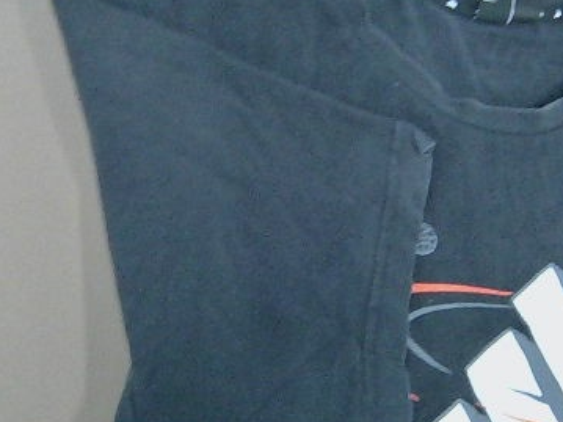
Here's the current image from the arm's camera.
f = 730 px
Depth to the spot at x=292, y=378, please. A rough figure will do. Spell it out.
Thirty-one centimetres.
Please tell me the depth of the spot at x=535, y=16 as seen from the camera. A rough figure will do. Spell it out.
Forty-four centimetres.
I'd like the distance from the camera to the spot at x=549, y=140. A rough figure will do. Spell it out.
Forty-one centimetres.
The spot at x=85, y=129: more than 74 centimetres from the lens or not? True or false?
False.
